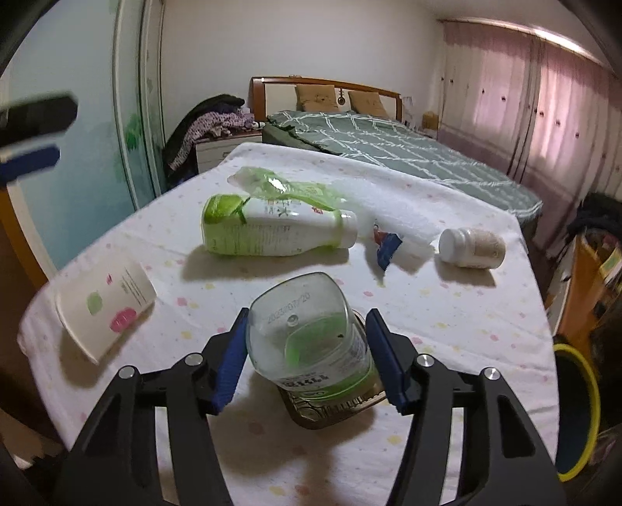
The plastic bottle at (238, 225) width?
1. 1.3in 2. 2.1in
2.
